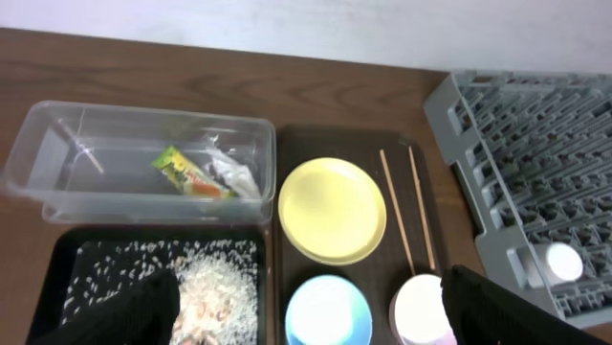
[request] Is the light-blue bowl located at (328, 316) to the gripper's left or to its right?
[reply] right
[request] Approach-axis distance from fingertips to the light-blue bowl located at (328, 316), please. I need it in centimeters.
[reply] around 24.1 centimeters
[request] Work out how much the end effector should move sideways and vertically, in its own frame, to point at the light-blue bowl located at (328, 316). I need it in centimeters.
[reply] 2.9 centimeters to the right, 31.3 centimeters down
